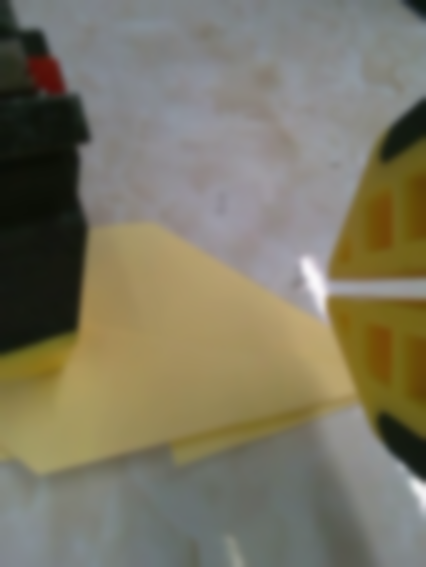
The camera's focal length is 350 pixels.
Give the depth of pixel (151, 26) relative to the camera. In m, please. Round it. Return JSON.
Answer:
{"result_m": 0.26}
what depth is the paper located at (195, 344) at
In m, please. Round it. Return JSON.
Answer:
{"result_m": 0.14}
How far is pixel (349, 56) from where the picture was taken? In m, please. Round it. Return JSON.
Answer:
{"result_m": 0.25}
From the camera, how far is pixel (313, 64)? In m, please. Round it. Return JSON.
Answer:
{"result_m": 0.24}
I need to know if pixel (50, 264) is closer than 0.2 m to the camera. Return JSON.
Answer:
{"result": true}
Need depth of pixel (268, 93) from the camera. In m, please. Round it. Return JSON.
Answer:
{"result_m": 0.22}
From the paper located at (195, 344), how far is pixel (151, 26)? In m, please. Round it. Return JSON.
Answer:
{"result_m": 0.25}
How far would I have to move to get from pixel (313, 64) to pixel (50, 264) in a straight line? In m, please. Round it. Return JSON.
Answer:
{"result_m": 0.24}
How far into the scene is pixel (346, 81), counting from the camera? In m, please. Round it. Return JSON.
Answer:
{"result_m": 0.23}
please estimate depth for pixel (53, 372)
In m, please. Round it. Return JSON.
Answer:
{"result_m": 0.13}
